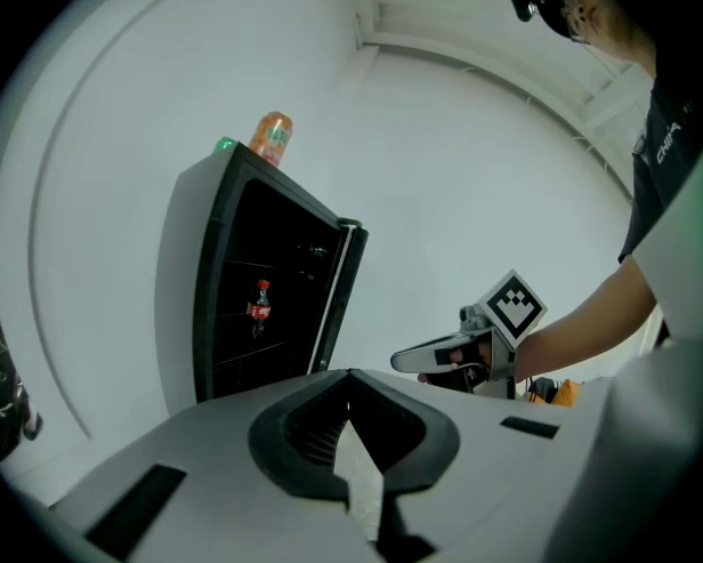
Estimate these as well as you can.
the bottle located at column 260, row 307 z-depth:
41.3 centimeters
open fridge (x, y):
column 229, row 331
